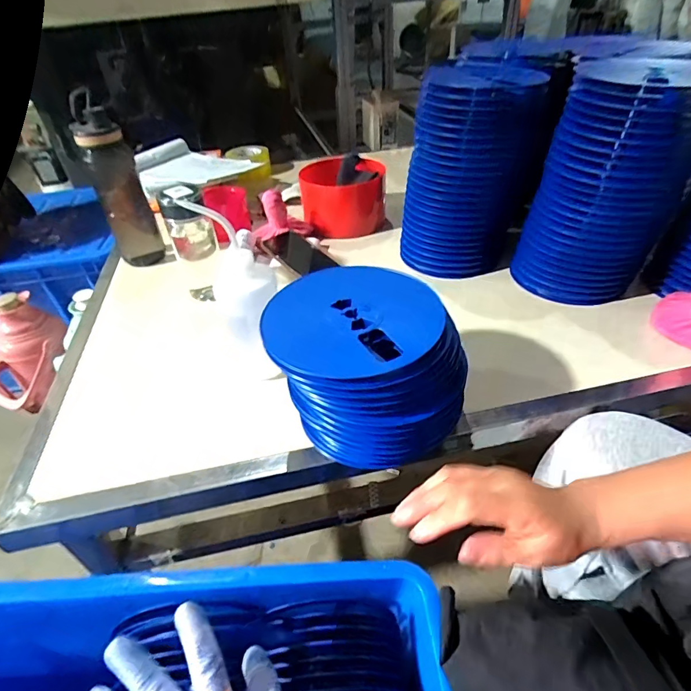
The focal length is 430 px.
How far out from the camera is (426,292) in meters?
0.441

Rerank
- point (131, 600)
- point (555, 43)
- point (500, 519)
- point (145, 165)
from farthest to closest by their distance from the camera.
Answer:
point (145, 165) > point (555, 43) > point (131, 600) > point (500, 519)

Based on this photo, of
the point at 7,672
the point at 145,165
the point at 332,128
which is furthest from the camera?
the point at 332,128

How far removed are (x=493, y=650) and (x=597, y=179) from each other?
1.706 ft

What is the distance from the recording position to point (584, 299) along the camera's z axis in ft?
2.041

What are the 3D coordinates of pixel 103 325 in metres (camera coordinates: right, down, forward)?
(-0.442, -0.037, 0.789)

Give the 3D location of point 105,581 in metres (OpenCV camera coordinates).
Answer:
(-0.224, 0.219, 0.401)

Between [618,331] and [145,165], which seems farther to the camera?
[145,165]

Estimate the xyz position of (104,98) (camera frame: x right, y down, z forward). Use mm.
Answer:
(-814, -834, 1457)

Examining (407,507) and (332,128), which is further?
(332,128)

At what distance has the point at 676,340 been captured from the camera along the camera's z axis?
0.541m

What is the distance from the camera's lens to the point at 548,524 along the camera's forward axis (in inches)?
12.06

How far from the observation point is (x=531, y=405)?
501mm

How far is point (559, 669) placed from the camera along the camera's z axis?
0.338 m

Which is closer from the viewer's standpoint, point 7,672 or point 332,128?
point 7,672

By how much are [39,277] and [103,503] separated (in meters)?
0.812

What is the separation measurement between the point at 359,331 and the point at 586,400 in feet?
0.973

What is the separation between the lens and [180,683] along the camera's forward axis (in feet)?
1.045

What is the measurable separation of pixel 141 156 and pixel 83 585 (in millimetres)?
967

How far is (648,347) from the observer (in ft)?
1.796

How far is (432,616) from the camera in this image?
1.343ft

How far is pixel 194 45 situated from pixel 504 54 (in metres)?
1.296

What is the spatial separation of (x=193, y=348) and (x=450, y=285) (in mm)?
413
